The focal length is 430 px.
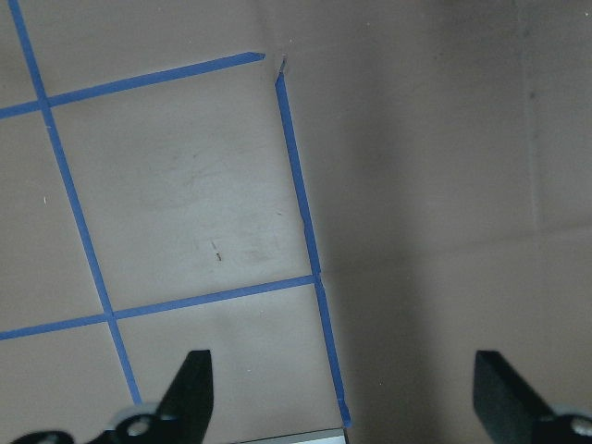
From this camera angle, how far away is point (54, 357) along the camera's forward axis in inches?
19.44

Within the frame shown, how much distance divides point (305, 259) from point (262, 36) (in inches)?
8.95

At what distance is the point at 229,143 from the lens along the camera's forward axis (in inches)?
17.21

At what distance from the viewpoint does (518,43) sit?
0.413 metres

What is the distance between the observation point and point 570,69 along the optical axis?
0.418 m

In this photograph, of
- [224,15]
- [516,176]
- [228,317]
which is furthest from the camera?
[228,317]

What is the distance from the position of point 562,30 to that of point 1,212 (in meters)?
0.595

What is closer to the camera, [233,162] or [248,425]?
[233,162]

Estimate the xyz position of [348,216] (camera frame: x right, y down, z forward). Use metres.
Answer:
(0.046, -0.004, 0.453)

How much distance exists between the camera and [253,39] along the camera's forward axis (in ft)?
1.360

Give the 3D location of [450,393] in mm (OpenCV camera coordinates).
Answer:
(169, 199, 497)

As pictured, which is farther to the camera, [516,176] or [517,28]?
[516,176]

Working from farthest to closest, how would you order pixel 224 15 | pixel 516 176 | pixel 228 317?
pixel 228 317 > pixel 516 176 > pixel 224 15

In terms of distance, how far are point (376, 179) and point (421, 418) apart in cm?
28.7

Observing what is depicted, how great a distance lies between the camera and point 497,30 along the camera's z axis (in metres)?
0.411

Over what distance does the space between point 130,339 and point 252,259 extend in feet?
0.555

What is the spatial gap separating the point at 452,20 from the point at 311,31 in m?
0.135

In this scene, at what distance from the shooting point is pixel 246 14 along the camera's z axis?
0.410 m

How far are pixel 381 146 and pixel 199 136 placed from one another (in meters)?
0.184

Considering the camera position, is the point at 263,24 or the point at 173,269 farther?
the point at 173,269

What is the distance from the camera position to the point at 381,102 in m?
0.427

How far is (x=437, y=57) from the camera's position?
417mm

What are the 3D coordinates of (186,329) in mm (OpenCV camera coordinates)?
(-131, 122, 483)
